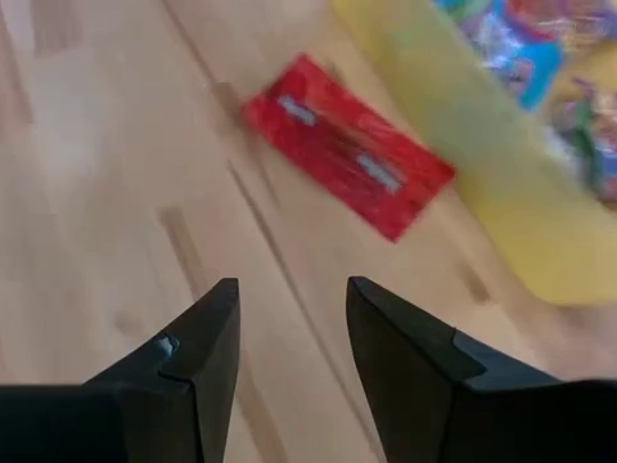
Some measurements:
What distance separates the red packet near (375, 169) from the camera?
22.0 cm

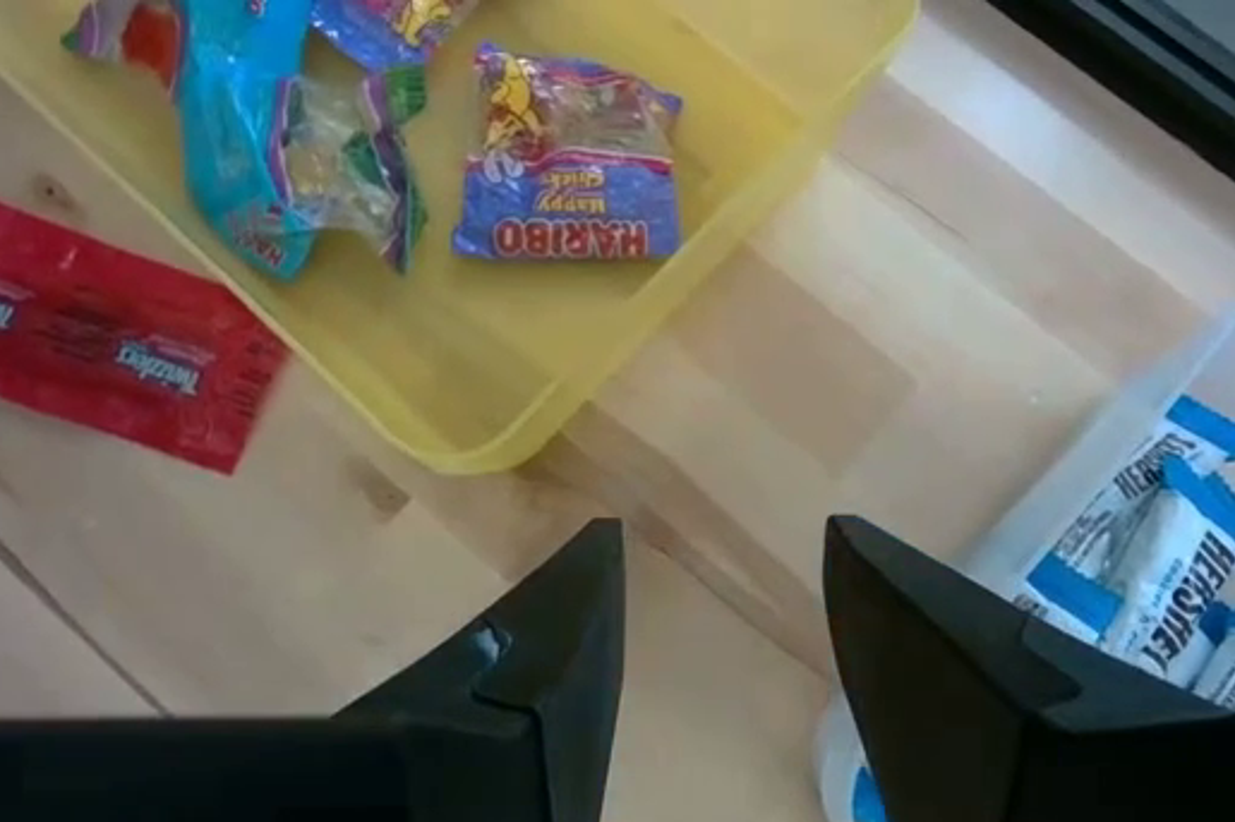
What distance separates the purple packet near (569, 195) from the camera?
24.1 cm

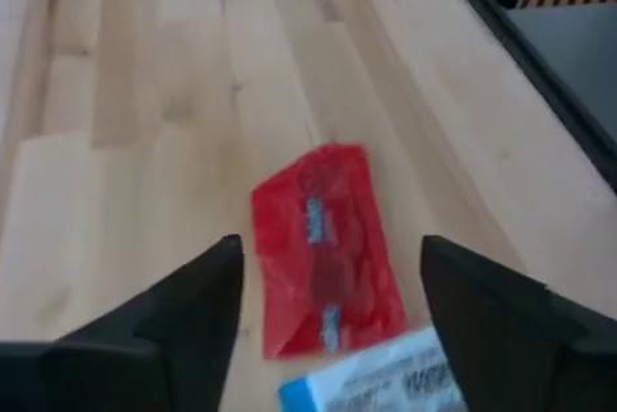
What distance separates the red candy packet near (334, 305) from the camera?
18.6 cm

